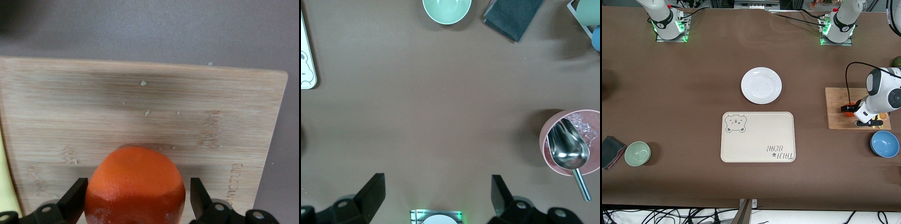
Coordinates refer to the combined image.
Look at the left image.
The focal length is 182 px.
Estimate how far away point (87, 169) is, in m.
0.164
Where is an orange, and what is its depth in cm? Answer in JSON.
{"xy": [135, 186], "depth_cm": 11.5}
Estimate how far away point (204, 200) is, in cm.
11.5
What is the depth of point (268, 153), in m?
0.178
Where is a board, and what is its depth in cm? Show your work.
Location: (140, 103)
Endpoints: (3, 135), (269, 148)
Size in the image = √((269 − 3)² + (148 − 135)²) = 266 px
Real size ≈ 23.2 cm
Depth = focal length × real size ÷ size in the image = 182 × 23.2 ÷ 266 = 15.9 cm
